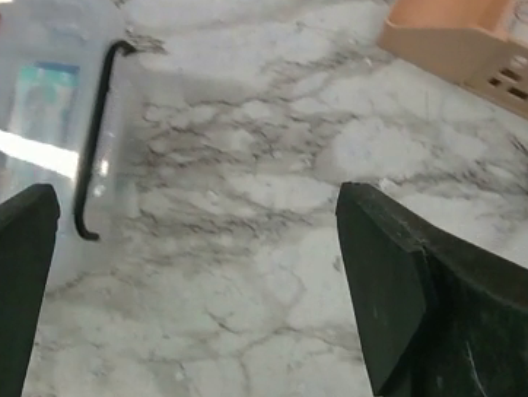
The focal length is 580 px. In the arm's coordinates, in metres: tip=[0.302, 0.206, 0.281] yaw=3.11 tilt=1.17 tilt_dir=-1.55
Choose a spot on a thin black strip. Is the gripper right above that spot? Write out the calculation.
Thin black strip: at (85, 165)
Spot straight below the gripper: (250, 255)
Gap right in the image: about -0.076 m
Gap up in the image: about 0.039 m
Image right, in the arm's axes = (cos(yaw), sin(yaw)) = (cos(3.11), sin(3.11)) = (-1.000, 0.032)
Image up, in the arm's axes = (-sin(yaw), cos(yaw)) = (-0.032, -1.000)
Move = gap right * image right + gap up * image up = -0.076 * (-1.000, 0.032) + 0.039 * (-0.032, -1.000) = (0.075, -0.041) m
Target = tip + move = (0.302, 0.206) + (0.075, -0.041) = (0.377, 0.165) m
Length of the move = sqrt(0.075^2 + (-0.041)^2) = 0.085 m
Lined up (within 0.02 m)? 0.085 >= 0.02, so no
